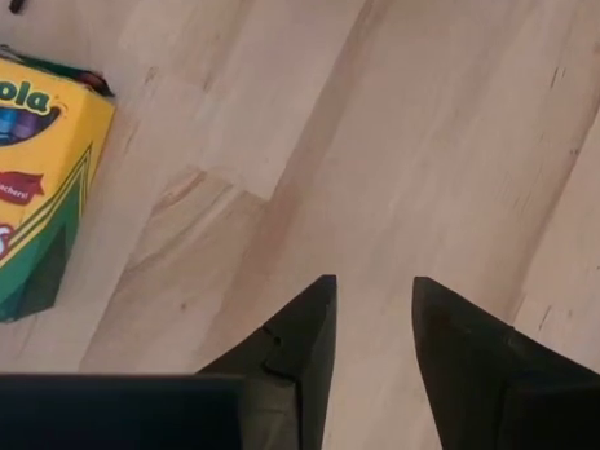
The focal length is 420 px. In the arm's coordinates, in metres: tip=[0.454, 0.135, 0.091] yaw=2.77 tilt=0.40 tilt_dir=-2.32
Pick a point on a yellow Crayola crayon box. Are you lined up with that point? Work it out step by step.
Yellow Crayola crayon box: pixel (20, 118)
Spot straight below the gripper: (334, 258)
Offset right in the image ≈ -0.126 m
Offset up in the image ≈ 0.056 m
Image right, in the arm's axes = (cos(yaw), sin(yaw)) = (cos(2.77), sin(2.77)) = (-0.932, 0.363)
Image up, in the arm's axes = (-sin(yaw), cos(yaw)) = (-0.363, -0.932)
Move = offset right * image right + offset up * image up = -0.126 * (-0.932, 0.363) + 0.056 * (-0.363, -0.932) = (0.097, -0.098) m
New position = tip + move = (0.454, 0.135) + (0.097, -0.098) = (0.551, 0.037) m
Length of the move = sqrt(0.097^2 + (-0.098)^2) = 0.138 m
Lined up (within 0.02 m)? 0.138 >= 0.02, so no
